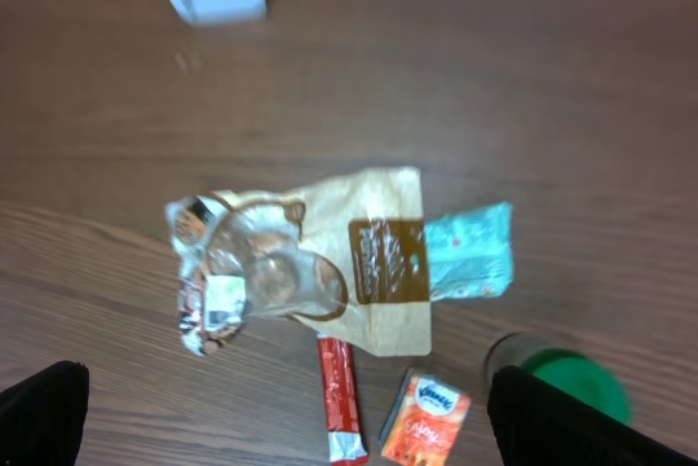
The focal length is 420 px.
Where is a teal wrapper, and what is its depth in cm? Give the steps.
Location: (468, 237)
Edge pixels: (468, 212), (472, 297)
Apparent size = sqrt((472 - 468)**2 + (297 - 212)**2) = 85 px
Actual size ~ 6.9 cm
Depth = focal length * actual size / apparent size = 420 * 6.9 / 85 = 34.1 cm
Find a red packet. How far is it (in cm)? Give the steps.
Location: (336, 396)
Edge pixels: (325, 401), (356, 398)
Apparent size = sqrt((356 - 325)**2 + (401 - 398)**2) = 31 px
Actual size ~ 2.8 cm
Depth = focal length * actual size / apparent size = 420 * 2.8 / 31 = 37.9 cm
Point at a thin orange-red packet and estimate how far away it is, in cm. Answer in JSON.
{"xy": [428, 413], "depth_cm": 34.2}
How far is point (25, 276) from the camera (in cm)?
44.0
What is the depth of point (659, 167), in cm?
34.2
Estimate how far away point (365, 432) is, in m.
0.373
